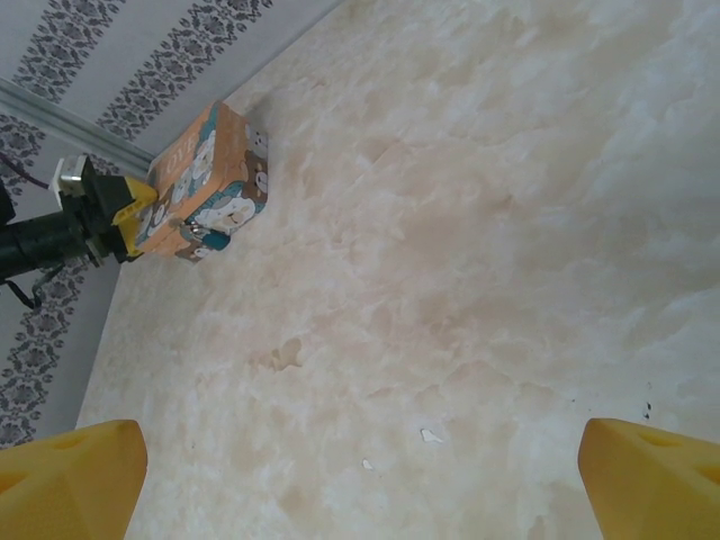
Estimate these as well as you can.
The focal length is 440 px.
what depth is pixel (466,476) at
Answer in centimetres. Its depth is about 24.4 centimetres.
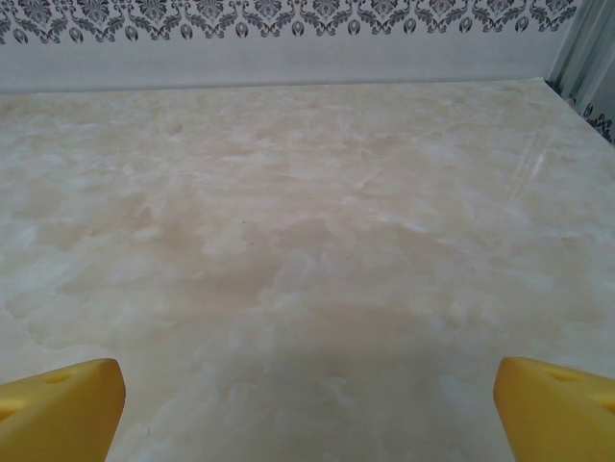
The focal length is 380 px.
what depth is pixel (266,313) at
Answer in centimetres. Its depth is about 20.4 centimetres.
